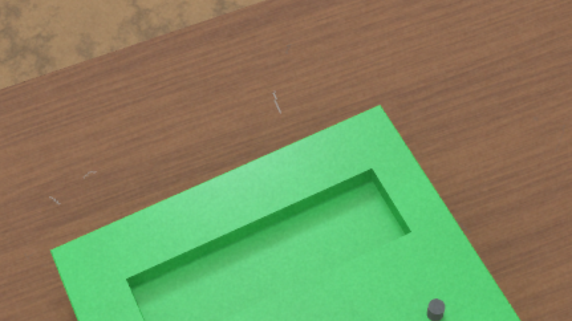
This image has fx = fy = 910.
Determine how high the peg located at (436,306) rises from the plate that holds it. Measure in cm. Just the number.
0.6
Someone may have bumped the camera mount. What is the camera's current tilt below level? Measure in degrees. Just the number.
59
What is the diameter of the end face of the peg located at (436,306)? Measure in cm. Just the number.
0.5
